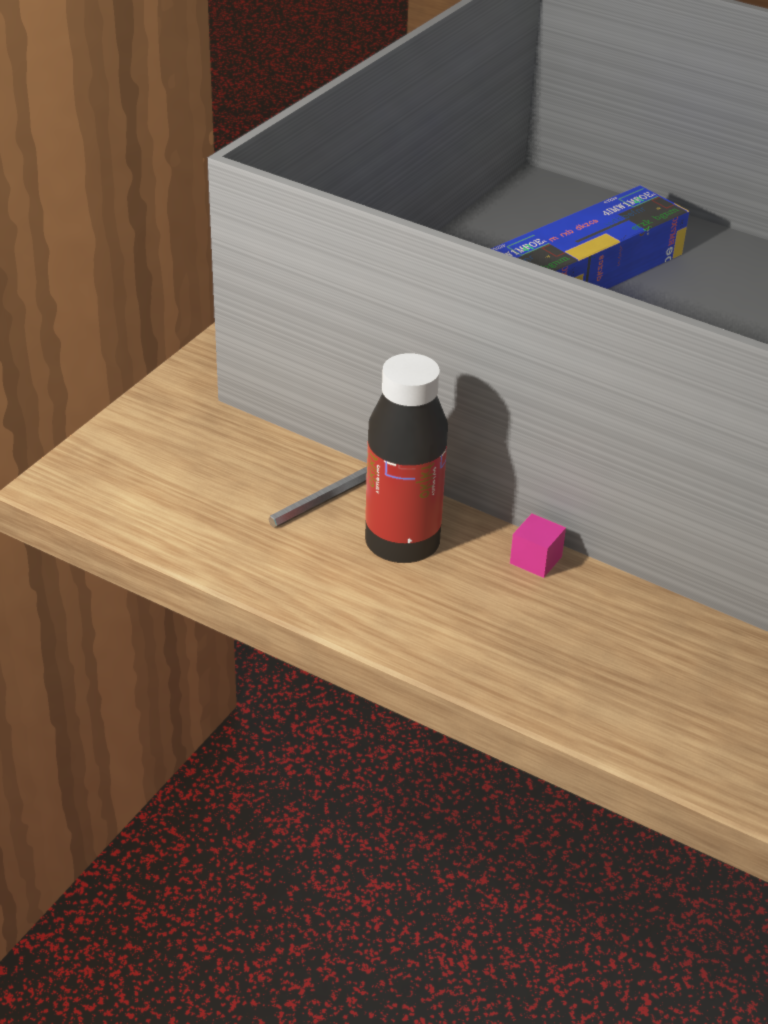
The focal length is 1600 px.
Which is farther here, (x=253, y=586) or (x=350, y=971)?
(x=350, y=971)

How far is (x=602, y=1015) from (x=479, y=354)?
1095 millimetres

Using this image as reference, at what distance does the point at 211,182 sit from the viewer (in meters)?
0.92

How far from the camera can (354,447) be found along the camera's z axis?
97.2 cm

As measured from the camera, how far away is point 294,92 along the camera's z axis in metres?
3.50

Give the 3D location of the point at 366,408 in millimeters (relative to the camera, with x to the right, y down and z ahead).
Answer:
(-10, -61, 948)

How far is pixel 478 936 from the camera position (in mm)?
1822

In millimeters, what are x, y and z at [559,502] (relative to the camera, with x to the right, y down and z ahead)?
(99, -5, 903)

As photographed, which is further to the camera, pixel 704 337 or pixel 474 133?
pixel 474 133

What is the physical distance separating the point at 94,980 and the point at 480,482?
1.06 metres

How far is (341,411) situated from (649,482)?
0.20 meters

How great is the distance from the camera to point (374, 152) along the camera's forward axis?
1.06 metres

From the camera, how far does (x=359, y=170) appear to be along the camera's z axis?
1052mm

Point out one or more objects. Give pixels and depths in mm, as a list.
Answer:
- cube [537,545]: 886 mm

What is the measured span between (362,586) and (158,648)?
0.99 m

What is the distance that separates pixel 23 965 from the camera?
1775mm

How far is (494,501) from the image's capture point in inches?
36.65

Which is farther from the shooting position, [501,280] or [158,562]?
[158,562]
